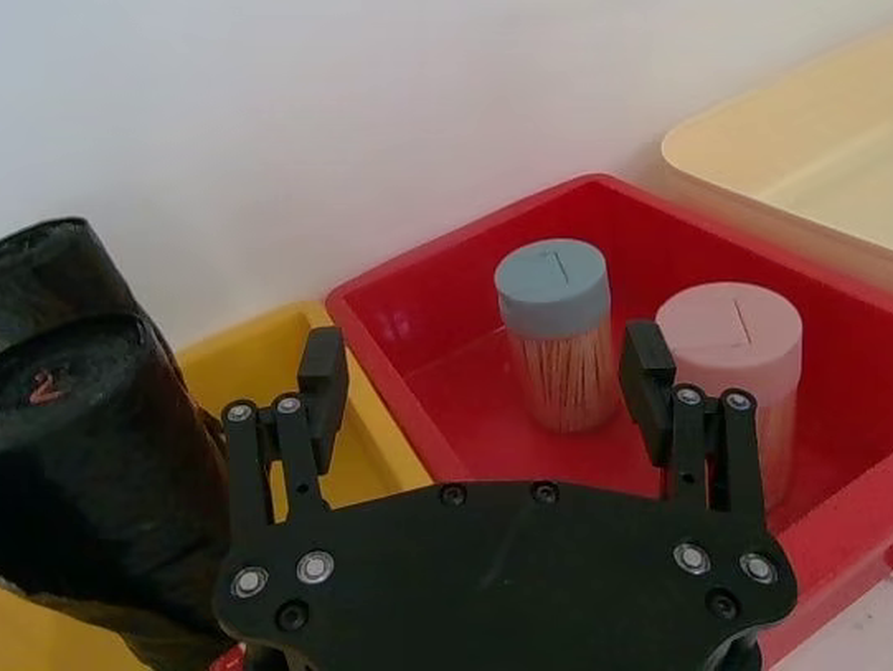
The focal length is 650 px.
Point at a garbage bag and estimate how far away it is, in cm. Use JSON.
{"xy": [85, 493], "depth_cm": 13.6}
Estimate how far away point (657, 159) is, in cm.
43.6
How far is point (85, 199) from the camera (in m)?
0.278
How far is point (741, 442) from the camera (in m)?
0.141
